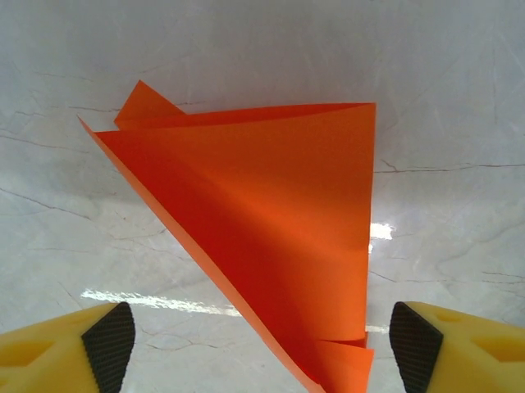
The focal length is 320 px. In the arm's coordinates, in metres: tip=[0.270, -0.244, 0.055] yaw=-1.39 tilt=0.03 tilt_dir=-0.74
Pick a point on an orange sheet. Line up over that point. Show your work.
Orange sheet: at (261, 190)
Going straight down, the gripper lands at: (257, 261)
Gap right in the picture ≈ 0.002 m
Gap up in the picture ≈ 0.028 m
Picture right, in the arm's axes = (cos(yaw), sin(yaw)) = (cos(-1.39), sin(-1.39)) = (0.180, -0.984)
Picture up, in the arm's axes = (-sin(yaw), cos(yaw)) = (0.984, 0.180)
Move = gap right · picture right + gap up · picture up = 0.002 · (0.180, -0.984) + 0.028 · (0.984, 0.180) = (0.028, 0.003) m
New position = tip + move = (0.270, -0.244) + (0.028, 0.003) = (0.298, -0.241) m
Distance to move = √(0.028² + 0.003²) = 0.028 m
Lined up before moving (within 0.02 m)? 0.028 ≥ 0.02, so no
